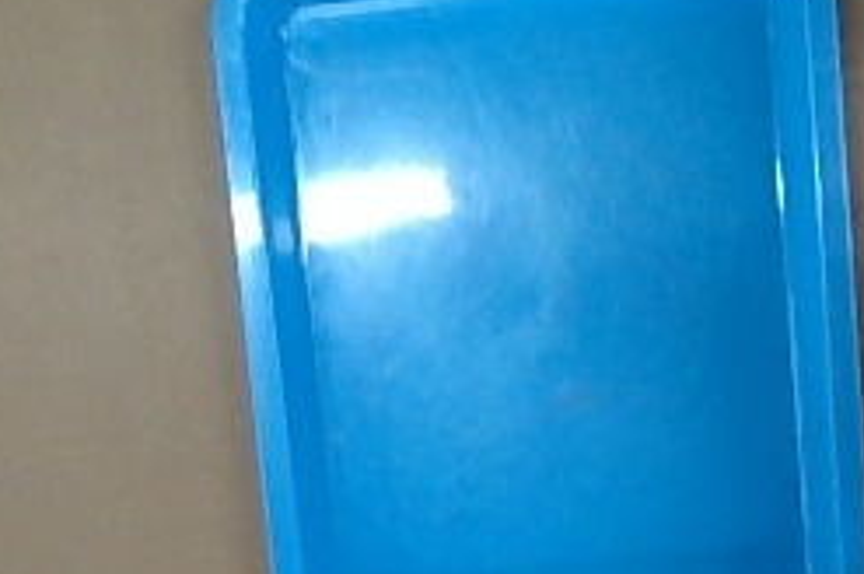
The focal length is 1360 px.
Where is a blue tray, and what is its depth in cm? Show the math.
Position in the image: (540, 145)
Edge pixels: (246, 330), (852, 269)
Size in the image = sqrt((852 - 246)**2 + (330 - 269)**2) = 609 px
Physical size ~ 26.5 cm
Distance from the camera = focal length * physical size / size in the image = 1360 * 26.5 / 609 = 59.2 cm
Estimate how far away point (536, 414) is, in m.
0.620
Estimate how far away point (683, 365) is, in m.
0.614
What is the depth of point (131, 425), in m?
0.627
